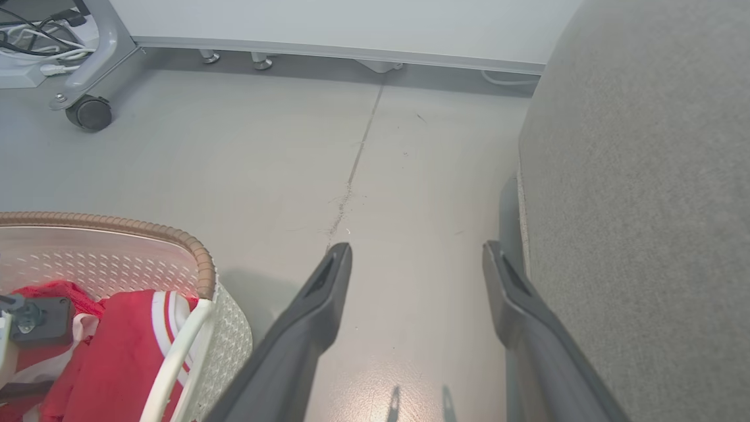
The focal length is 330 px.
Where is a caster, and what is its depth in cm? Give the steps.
Location: (88, 113)
Endpoints: (86, 129), (91, 96)
Span in the image = sqrt((91 - 86)^2 + (129 - 96)^2) = 33 px
True span: about 5.6 cm
Depth = focal length * true span / span in the image = 330 * 5.6 / 33 = 56.0 cm
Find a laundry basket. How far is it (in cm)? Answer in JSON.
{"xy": [118, 255], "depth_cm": 29.1}
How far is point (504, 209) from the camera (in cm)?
48.7
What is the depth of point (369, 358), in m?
0.351
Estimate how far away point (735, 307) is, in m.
0.110
